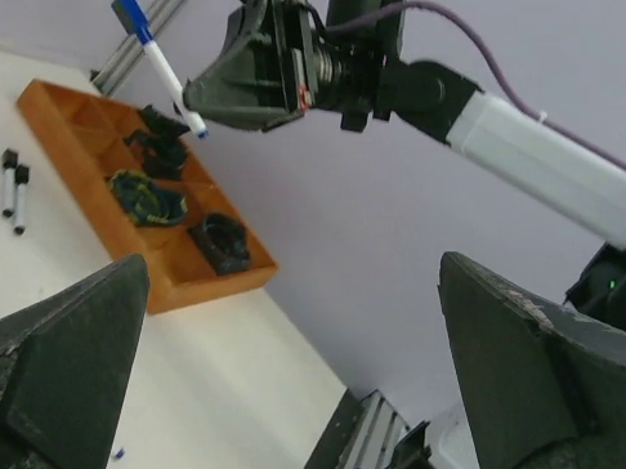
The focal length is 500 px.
fingertips → the stubby blue pen cap located at (x=126, y=7): 240 mm
